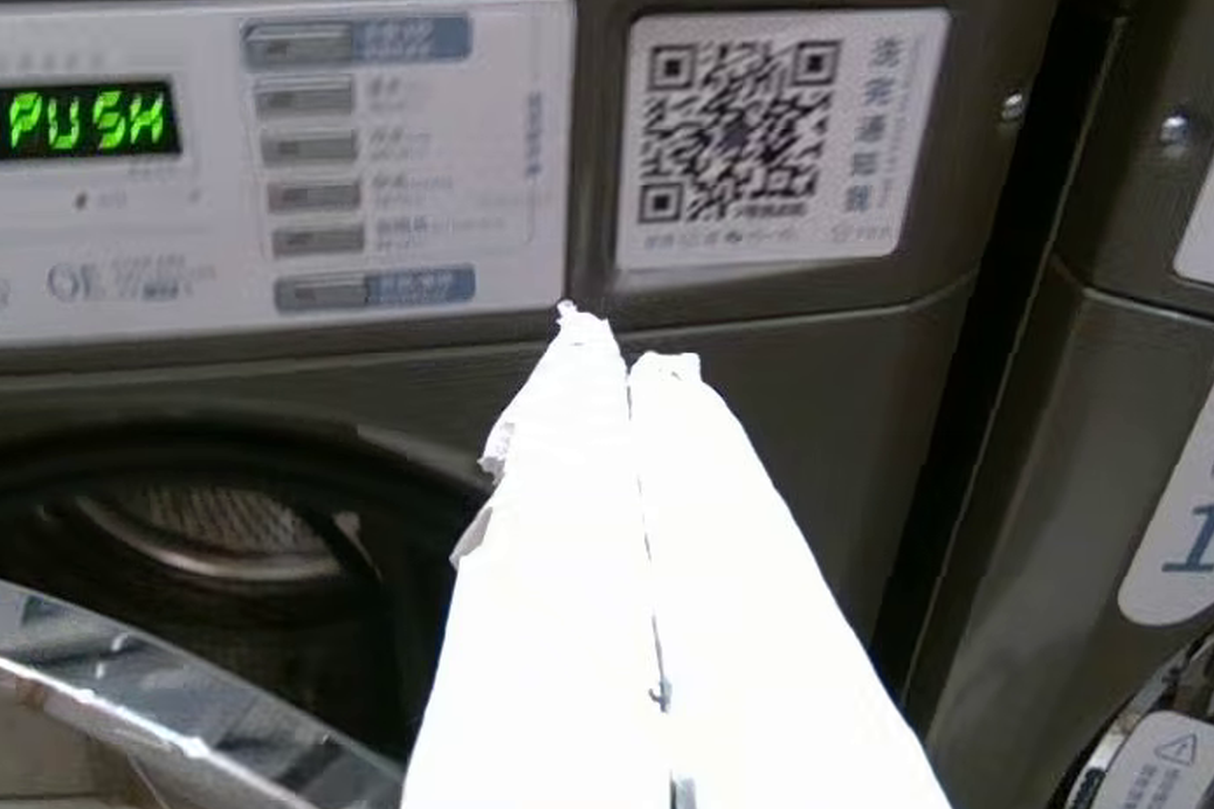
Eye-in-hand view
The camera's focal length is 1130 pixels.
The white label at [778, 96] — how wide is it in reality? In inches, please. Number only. 3.8
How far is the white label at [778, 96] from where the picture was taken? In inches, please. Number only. 13.5
